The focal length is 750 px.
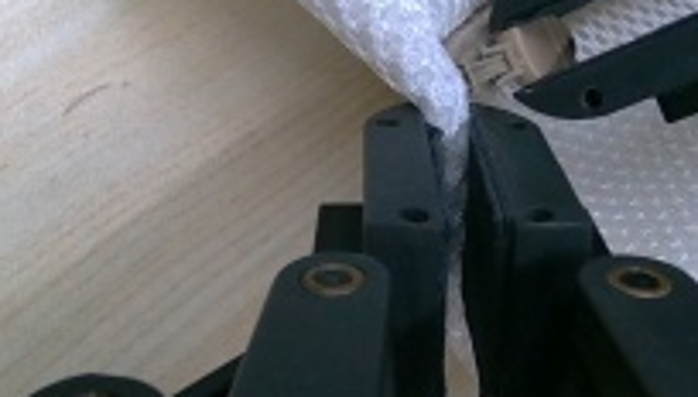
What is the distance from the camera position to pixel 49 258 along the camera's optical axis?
0.399ft

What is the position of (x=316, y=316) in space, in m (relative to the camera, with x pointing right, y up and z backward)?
(-0.003, -0.010, -0.065)

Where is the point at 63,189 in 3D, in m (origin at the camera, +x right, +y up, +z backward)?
(-0.046, 0.002, -0.125)

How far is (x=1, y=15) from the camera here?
0.13 m

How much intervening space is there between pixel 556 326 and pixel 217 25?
9.1 centimetres

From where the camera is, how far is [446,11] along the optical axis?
117 mm

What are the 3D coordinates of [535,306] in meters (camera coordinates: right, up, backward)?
(0.019, -0.011, -0.073)

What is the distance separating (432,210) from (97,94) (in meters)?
0.08

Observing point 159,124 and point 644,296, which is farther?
point 159,124

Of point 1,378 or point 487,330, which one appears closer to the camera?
point 487,330

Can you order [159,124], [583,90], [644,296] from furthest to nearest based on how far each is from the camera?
[159,124] → [583,90] → [644,296]

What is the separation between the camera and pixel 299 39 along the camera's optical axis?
0.469ft

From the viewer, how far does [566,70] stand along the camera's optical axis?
0.11 m

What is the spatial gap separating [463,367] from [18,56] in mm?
95

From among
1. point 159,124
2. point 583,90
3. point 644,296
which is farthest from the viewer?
point 159,124

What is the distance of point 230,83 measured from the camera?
5.40 inches

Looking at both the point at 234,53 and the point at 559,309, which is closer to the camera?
the point at 559,309

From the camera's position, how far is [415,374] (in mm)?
80

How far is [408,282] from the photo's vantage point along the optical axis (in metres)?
0.07

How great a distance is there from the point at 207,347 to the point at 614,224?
7.4 centimetres

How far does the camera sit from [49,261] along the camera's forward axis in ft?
0.40

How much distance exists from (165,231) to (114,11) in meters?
0.04

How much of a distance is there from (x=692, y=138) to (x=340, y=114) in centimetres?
6.9
